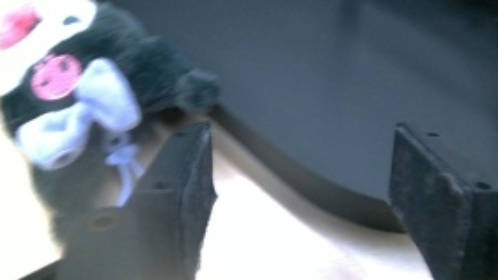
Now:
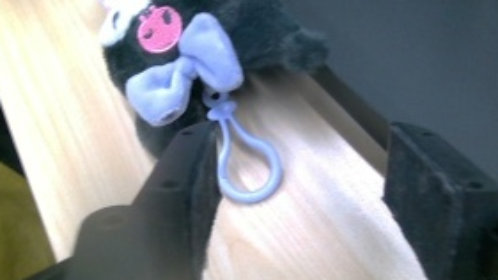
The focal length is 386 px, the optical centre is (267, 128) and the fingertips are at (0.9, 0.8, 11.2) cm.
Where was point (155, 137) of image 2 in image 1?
[52, 185]
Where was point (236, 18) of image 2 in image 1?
[133, 65]
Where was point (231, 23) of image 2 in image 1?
[128, 70]
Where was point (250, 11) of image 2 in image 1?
[147, 58]
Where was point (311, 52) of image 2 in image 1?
[202, 90]
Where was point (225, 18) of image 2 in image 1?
[123, 65]
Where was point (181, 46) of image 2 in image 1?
[78, 91]
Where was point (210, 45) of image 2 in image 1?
[106, 87]
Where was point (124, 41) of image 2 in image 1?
[20, 89]
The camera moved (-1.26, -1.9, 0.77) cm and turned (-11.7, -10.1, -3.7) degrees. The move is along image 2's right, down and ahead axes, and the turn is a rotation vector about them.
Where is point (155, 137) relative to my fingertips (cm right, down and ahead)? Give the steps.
In image 1: (52, 185)
Lens distortion: small
Corrected for the turn = (52, 185) rotated by (11.7, 10.1, 3.7) degrees = (134, 94)
Disparity in y = 94 − 137 = -43 px
Pixels from centre = 94 − 128 = -34 px
Depth = (focal length × move down − pixels from centre × move ahead) / disparity = (386 × (-1.9) − (-34) × 0.77) / (-43) = (-733.4 − (-26.18)) / (-43) = -707.22 / (-43) = 16.4 cm
Right of the camera = (x − centre x) × depth / focal length = (155 − 267) × 16.4 / 386 = -4.8 cm
Down from the camera = (y − centre y) × depth / focal length = (137 − 128) × 16.4 / 386 = 0.4 cm
Offset = (right, down, depth) − fingertips = (-4.8, 0.4, 16.4) − (0.9, 0.8, 11.2) = (-5.7, -0.4, 5.2) cm
Between the fingers? no
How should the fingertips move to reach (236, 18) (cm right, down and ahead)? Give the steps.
In image 1: (133, 65)
Lens distortion: small
Corrected for the turn = (133, 65) rotated by (11.7, 10.1, 3.7) degrees = (207, -22)
Disparity in y = -22 − 18 = -40 px
Pixels from centre = -22 − 128 = -150 px
Depth = (focal length × move down − pixels from centre × move ahead) / disparity = (386 × (-1.9) − (-150) × 0.77) / (-40) = (-733.4 − (-115.5)) / (-40) = -617.9 / (-40) = 15.4 cm
Right of the camera = (x − centre x) × depth / focal length = (236 − 267) × 15.4 / 386 = -1.2 cm
Down from the camera = (y − centre y) × depth / focal length = (18 − 128) × 15.4 / 386 = -4.4 cm
Offset = (right, down, depth) − fingertips = (-1.2, -4.4, 15.4) − (0.9, 0.8, 11.2) = (-2.1, -5.2, 4.2) cm
Between the fingers? no
